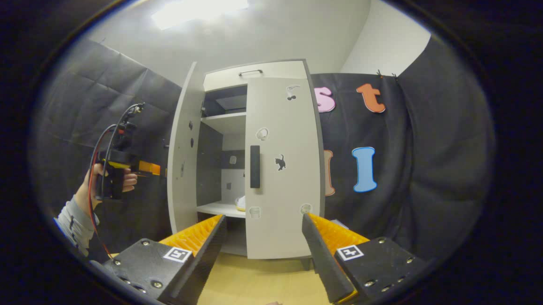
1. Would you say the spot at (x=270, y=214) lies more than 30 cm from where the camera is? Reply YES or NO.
YES.
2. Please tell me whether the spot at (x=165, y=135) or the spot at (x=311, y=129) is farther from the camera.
The spot at (x=165, y=135).
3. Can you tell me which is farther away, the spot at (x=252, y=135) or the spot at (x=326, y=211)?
The spot at (x=326, y=211).
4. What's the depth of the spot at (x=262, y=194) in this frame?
45.8 cm.
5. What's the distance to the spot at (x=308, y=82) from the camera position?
58.6 cm.
